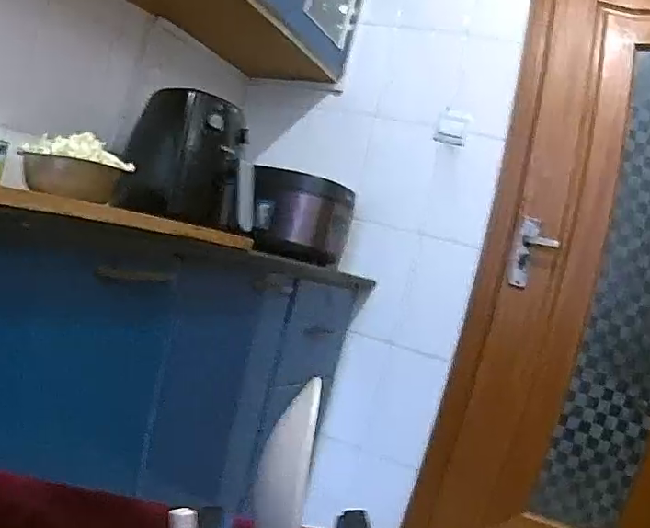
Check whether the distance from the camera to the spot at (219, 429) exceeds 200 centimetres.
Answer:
No.
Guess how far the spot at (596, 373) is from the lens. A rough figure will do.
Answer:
I'd say 1.28 metres.
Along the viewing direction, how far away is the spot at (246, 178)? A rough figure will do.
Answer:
Depth: 1.11 metres.
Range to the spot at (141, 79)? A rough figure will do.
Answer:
Close to 1.30 metres.
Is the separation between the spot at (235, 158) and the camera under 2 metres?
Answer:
Yes.
